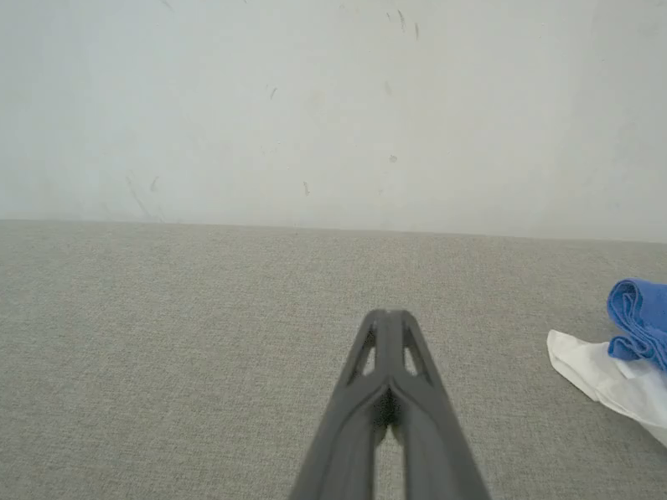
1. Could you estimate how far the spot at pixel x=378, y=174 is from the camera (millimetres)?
About 576 mm.
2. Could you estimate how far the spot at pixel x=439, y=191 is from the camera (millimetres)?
About 570 mm.
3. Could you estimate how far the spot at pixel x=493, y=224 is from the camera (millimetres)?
About 578 mm.
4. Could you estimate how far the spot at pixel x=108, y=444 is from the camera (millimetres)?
About 231 mm.
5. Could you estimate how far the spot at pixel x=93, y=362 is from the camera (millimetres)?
About 285 mm.
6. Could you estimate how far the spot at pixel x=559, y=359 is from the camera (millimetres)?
About 252 mm.
